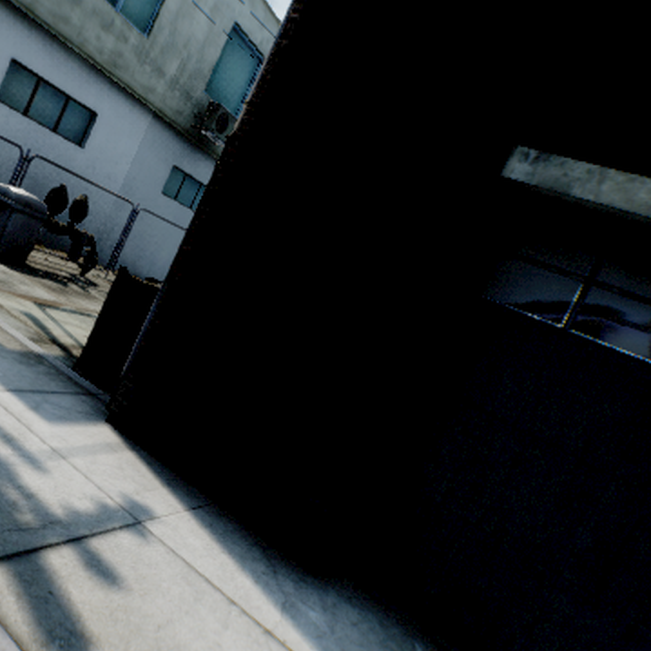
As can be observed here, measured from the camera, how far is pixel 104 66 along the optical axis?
46.5 feet

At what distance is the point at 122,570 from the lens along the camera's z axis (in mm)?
3056

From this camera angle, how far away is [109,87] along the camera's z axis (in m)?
14.8

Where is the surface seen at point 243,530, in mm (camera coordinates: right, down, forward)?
(-645, 1530, 4336)

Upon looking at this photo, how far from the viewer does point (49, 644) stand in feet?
7.55

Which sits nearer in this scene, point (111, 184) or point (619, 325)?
point (619, 325)

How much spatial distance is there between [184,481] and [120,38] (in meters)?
13.7

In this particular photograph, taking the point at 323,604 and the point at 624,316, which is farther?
the point at 624,316

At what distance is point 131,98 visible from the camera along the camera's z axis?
1557 centimetres

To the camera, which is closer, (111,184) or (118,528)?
(118,528)

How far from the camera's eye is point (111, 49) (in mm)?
14168

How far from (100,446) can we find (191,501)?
0.85 metres

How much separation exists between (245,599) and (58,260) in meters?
12.8

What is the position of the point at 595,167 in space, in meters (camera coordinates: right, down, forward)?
(1.64, -0.99, 3.93)

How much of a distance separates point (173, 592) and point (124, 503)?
871 mm

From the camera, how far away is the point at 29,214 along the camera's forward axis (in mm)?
10817

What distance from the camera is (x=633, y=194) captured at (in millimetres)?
3838

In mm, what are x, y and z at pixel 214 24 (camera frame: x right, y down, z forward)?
(-3159, -8367, 15598)

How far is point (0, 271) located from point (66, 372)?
4.67 m

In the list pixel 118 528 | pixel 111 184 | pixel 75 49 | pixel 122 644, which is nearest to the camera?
pixel 122 644

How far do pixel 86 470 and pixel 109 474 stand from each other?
0.63 ft

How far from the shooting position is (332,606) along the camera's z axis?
12.9 ft

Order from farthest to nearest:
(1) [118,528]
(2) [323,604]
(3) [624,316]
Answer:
1. (3) [624,316]
2. (2) [323,604]
3. (1) [118,528]
